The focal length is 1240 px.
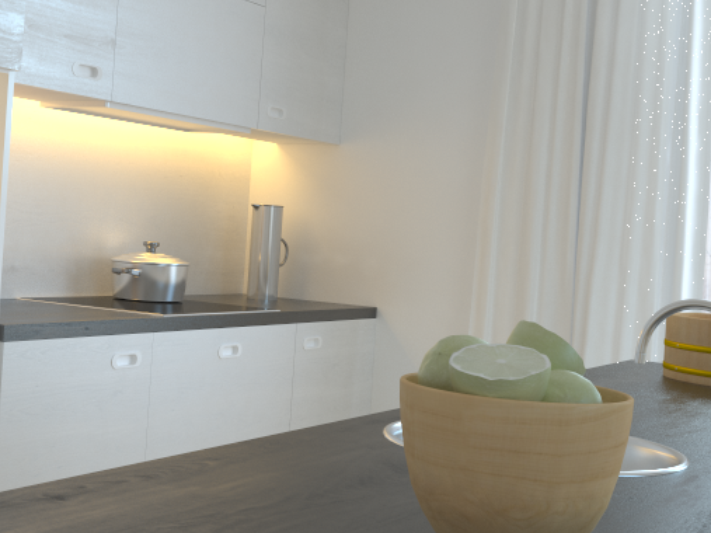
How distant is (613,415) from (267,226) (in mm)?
3593

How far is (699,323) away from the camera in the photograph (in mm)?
2715

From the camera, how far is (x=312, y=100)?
451 cm

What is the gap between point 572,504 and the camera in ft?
3.51

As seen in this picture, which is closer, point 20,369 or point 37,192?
point 20,369

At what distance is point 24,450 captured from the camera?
9.72 ft

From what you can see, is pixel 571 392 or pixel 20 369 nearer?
pixel 571 392

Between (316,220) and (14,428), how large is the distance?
204cm

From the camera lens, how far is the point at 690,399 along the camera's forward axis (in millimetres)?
2421

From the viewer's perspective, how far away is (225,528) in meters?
1.11

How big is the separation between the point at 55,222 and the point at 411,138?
140 cm

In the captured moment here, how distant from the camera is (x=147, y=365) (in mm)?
3388

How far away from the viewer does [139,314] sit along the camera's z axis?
3464 mm

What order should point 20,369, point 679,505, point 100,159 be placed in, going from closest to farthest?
point 679,505, point 20,369, point 100,159

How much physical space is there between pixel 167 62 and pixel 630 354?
1.75 meters

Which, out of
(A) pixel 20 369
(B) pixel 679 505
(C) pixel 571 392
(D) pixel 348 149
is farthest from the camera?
(D) pixel 348 149

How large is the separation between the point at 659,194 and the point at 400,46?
1.12 m

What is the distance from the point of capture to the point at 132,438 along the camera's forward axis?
335 centimetres

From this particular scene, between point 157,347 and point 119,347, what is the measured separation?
0.17 meters

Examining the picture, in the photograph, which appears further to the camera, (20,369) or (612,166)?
(612,166)

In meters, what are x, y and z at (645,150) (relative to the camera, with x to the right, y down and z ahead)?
(0.93, -0.38, 4.13)

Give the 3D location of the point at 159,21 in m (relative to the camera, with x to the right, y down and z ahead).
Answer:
(-0.59, -0.73, 3.65)

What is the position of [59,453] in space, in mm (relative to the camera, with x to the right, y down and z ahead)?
(-743, 471, 3080)
